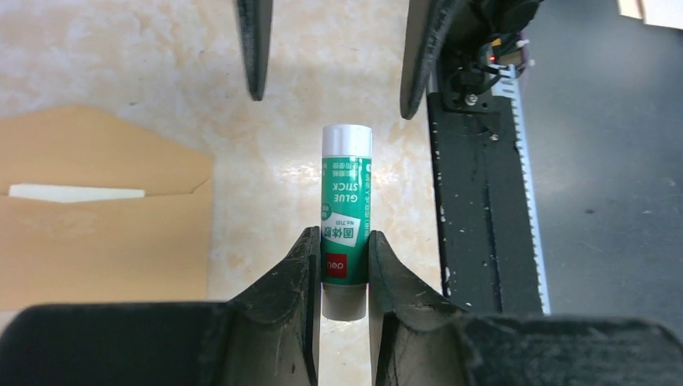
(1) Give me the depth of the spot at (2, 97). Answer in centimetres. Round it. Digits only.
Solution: 30
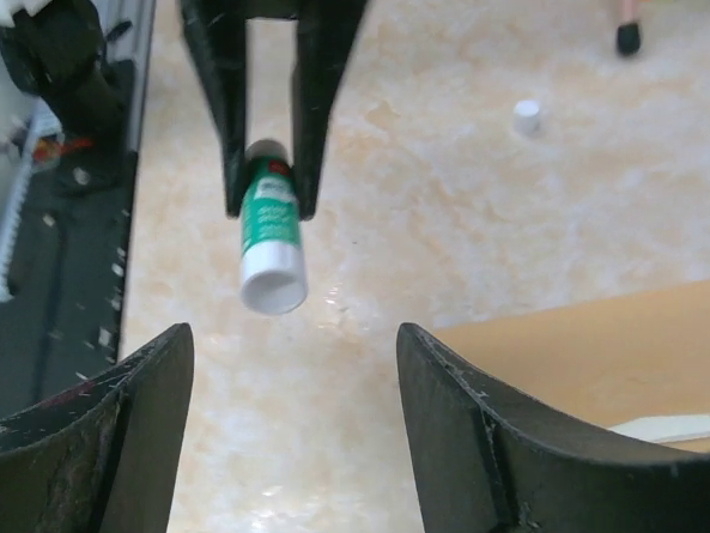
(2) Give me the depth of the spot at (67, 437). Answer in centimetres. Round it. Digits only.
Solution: 7
